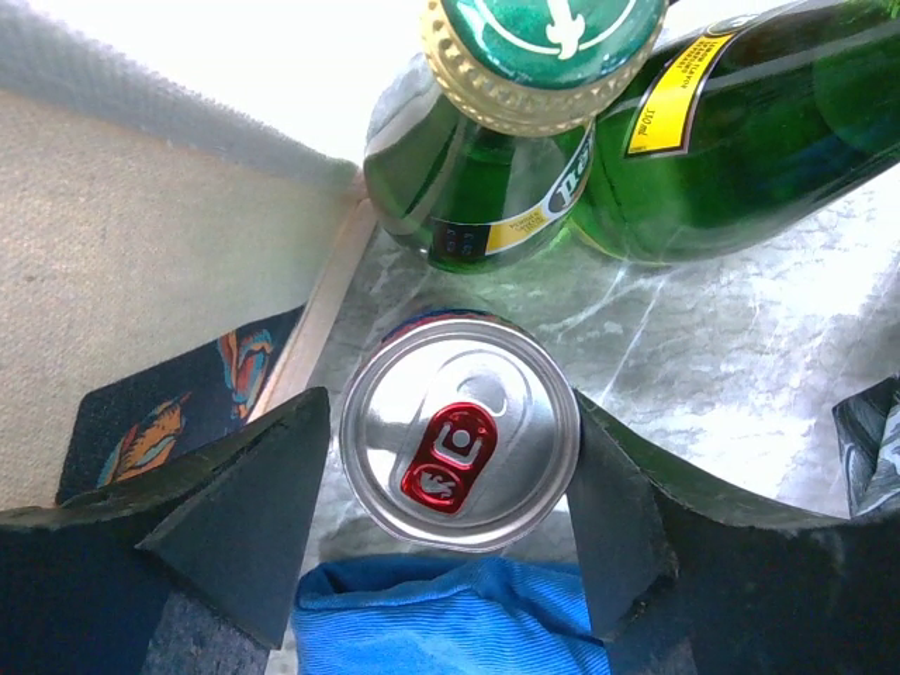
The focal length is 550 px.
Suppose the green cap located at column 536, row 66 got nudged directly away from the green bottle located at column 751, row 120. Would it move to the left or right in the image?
left
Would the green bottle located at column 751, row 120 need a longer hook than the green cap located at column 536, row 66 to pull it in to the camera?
yes
